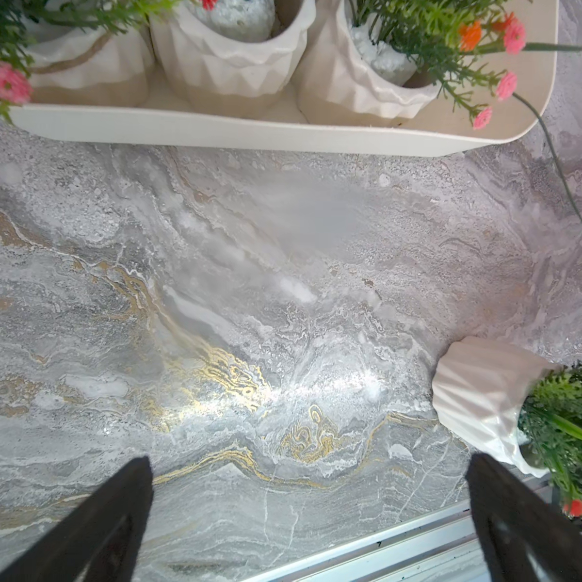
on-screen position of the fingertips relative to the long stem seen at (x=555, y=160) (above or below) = below
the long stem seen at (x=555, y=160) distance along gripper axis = 28.7 cm
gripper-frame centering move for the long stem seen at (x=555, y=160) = 24.8 cm to the right, then 4.5 cm up
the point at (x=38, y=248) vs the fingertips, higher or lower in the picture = higher
